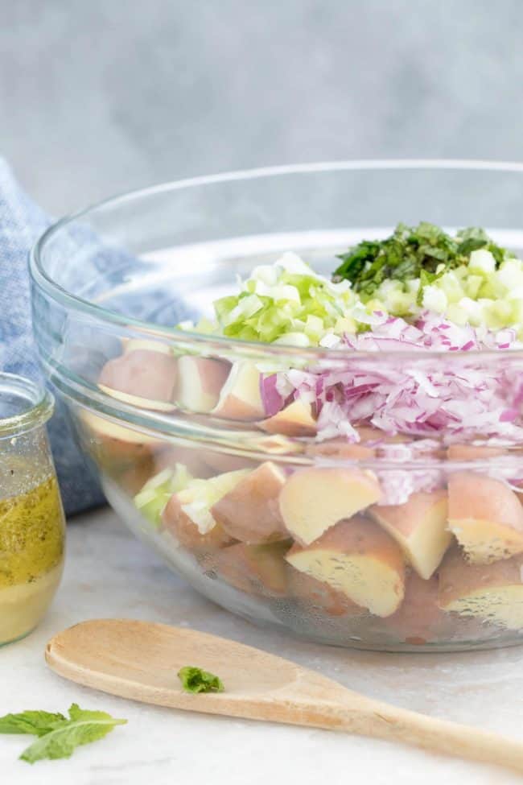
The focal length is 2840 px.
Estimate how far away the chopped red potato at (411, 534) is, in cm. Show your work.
Endpoints: (372, 506), (429, 578)
Physical size ≈ 3.0 cm
Size in the image = √((429 - 372)² + (578 - 506)²) = 92 px
Distance = focal length · physical size / size in the image = 2840 · 3.0 / 92 = 92.6 cm
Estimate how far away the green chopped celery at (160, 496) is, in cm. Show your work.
Endpoints: (181, 464), (143, 515)
Physical size ≈ 2.2 cm
Size in the image = √((181 - 143)² + (515 - 464)²) = 64 px
Distance = focal length · physical size / size in the image = 2840 · 2.2 / 64 = 97.6 cm
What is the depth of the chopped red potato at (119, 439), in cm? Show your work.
Endpoints: (79, 414), (158, 446)
Physical size ≈ 3.0 cm
Size in the image = √((158 - 79)² + (446 - 414)²) = 85 px
Distance = focal length · physical size / size in the image = 2840 · 3.0 / 85 = 100.2 cm
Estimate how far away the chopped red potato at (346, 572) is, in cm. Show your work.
Endpoints: (293, 545), (400, 606)
Physical size ≈ 4.1 cm
Size in the image = √((400 - 293)² + (606 - 545)²) = 123 px
Distance = focal length · physical size / size in the image = 2840 · 4.1 / 123 = 94.7 cm
